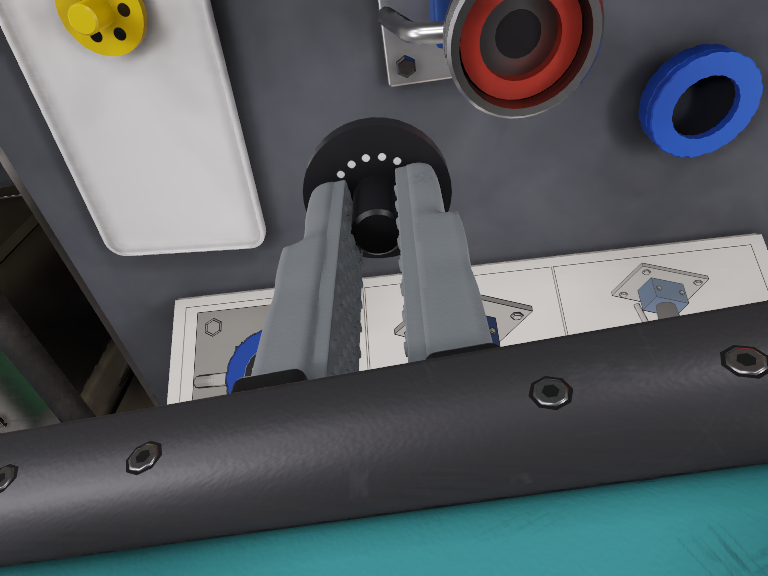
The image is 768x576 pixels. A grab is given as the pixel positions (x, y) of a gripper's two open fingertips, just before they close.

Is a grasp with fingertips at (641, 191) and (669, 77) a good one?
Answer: No

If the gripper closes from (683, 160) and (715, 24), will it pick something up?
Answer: Yes

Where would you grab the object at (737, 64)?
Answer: [[640, 157], [754, 32]]

